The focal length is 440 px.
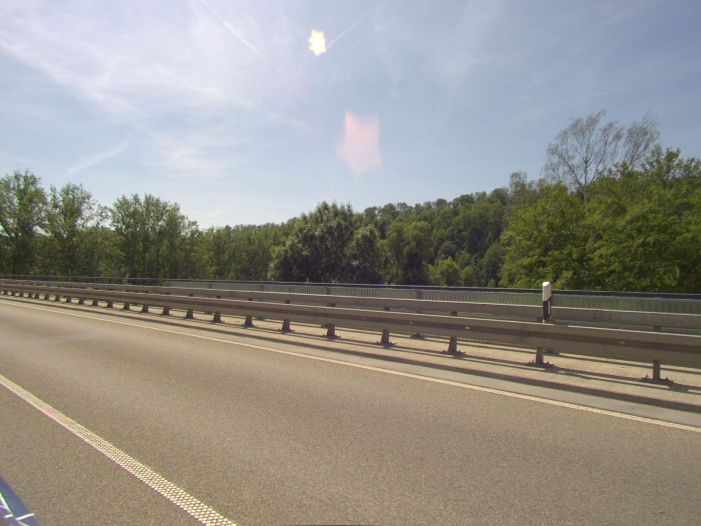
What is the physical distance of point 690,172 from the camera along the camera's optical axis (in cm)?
2091

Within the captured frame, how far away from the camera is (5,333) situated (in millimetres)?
10008

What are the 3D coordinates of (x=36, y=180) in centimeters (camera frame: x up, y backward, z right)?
(1318, -6995, -5157)

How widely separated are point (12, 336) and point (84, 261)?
258ft

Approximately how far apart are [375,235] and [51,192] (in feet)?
224

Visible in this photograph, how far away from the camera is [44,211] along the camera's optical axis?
6713 cm

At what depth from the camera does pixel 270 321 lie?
449 inches

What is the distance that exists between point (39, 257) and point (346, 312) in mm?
78142

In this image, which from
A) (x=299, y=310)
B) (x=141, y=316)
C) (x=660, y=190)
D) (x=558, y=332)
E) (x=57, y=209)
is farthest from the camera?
(x=57, y=209)

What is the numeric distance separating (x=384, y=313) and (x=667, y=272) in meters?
16.8

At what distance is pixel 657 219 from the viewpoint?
1926 centimetres

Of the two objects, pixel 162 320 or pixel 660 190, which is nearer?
pixel 162 320

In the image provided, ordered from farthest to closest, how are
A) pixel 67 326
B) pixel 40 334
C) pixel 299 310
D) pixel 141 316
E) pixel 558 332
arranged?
pixel 141 316
pixel 67 326
pixel 40 334
pixel 299 310
pixel 558 332

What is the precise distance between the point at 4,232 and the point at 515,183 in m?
71.4

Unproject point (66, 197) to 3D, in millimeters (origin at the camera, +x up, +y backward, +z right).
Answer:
(11309, -75407, -50132)

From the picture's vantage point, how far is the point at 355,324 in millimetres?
7896

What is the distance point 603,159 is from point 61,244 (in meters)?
82.9

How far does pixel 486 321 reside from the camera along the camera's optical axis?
643 cm

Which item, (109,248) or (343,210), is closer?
(343,210)

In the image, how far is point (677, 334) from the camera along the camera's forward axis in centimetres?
503

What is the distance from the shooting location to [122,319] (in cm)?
1261

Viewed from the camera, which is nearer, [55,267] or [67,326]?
[67,326]

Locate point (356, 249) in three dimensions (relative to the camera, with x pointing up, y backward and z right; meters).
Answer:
(1.01, -34.36, 0.49)
